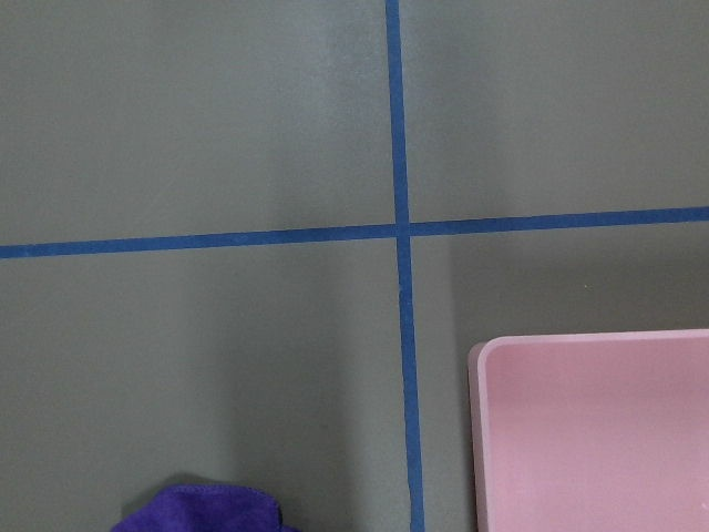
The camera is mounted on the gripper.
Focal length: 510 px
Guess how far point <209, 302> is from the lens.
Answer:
Maybe 38.2 centimetres.
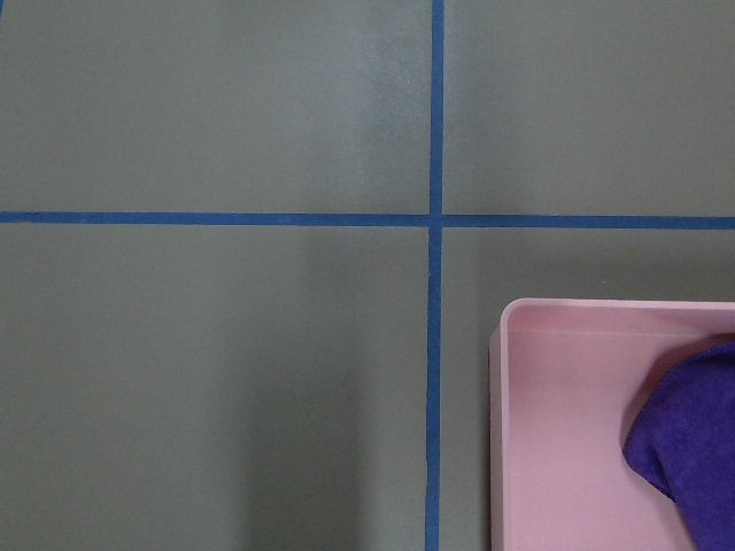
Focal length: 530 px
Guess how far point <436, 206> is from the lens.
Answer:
Maybe 42.2 centimetres.
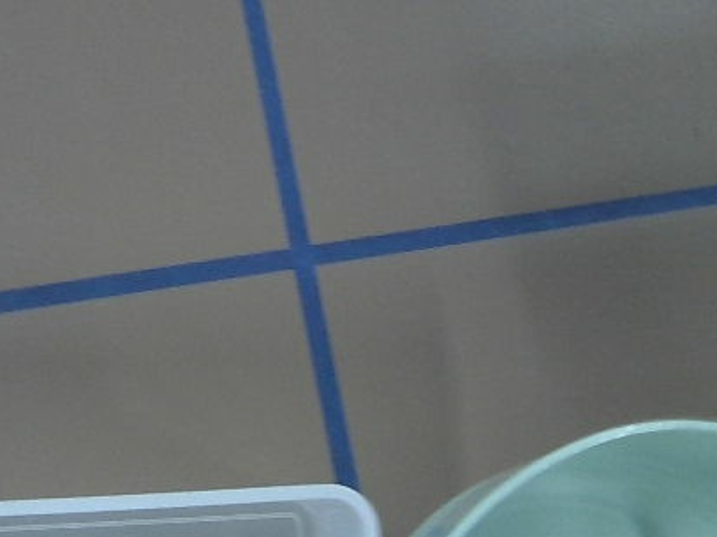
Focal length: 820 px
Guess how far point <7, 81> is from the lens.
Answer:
Maybe 35.9 centimetres.
